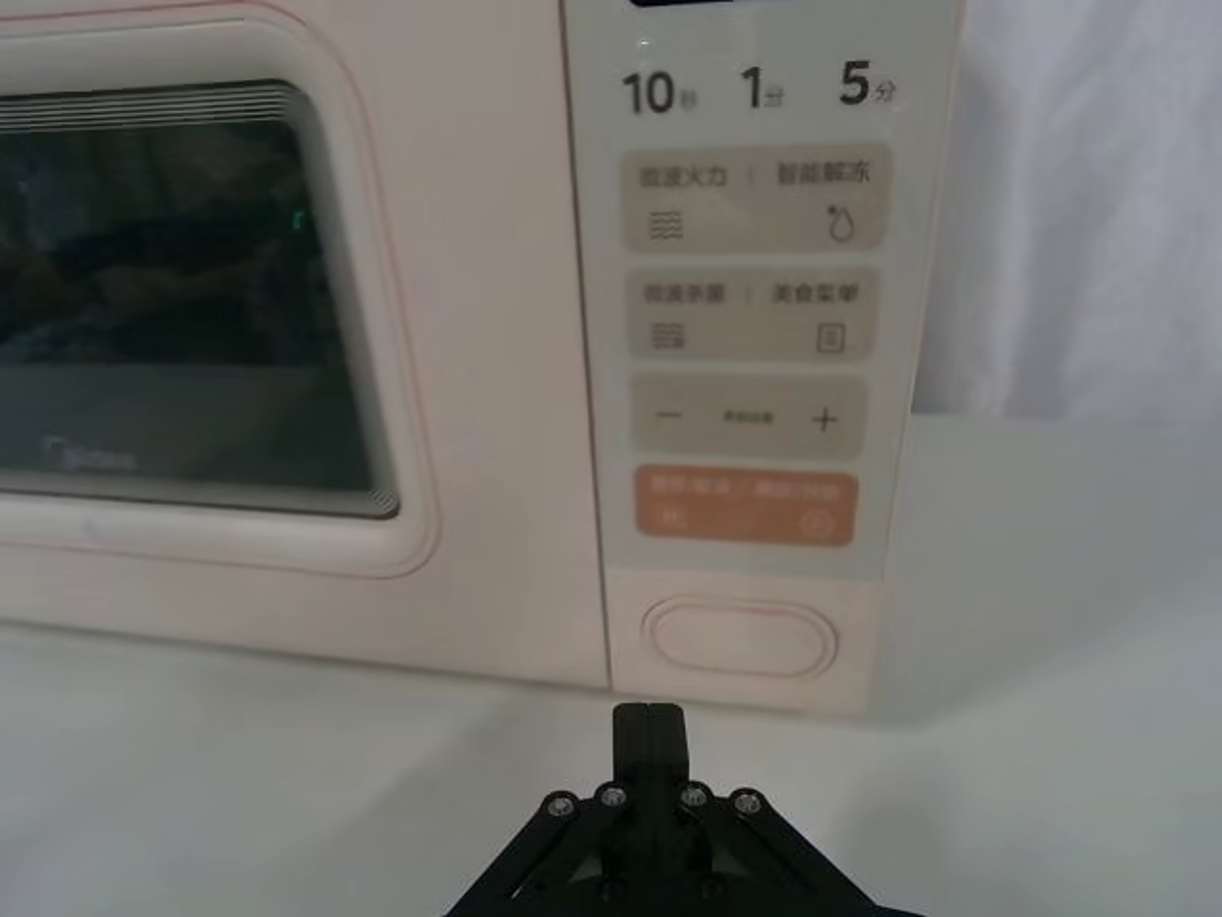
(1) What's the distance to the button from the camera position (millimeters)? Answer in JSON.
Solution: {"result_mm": 223}
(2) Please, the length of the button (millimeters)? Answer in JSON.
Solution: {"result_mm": 57}
